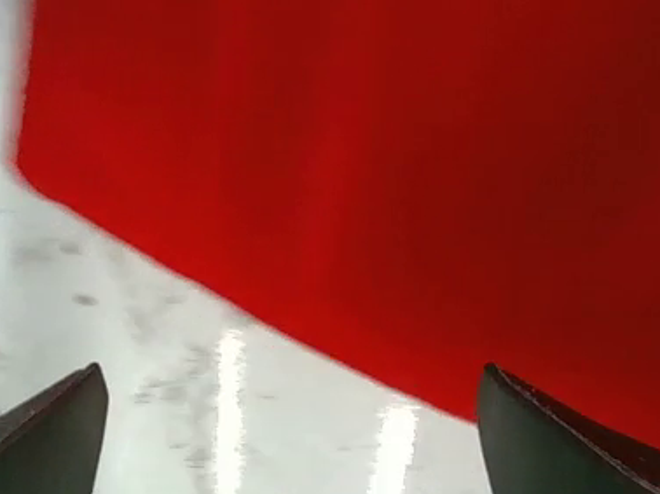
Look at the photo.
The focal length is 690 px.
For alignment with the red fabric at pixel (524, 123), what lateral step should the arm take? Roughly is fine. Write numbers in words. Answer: Six centimetres to the right
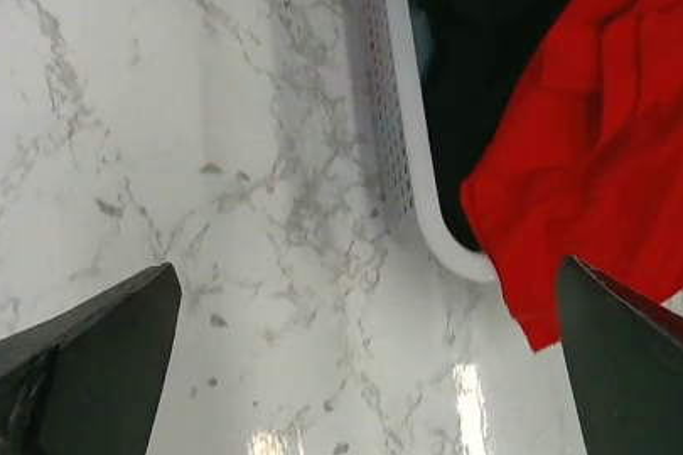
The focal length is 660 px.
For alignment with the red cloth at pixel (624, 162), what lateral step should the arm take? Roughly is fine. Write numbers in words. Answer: Thirteen centimetres to the right
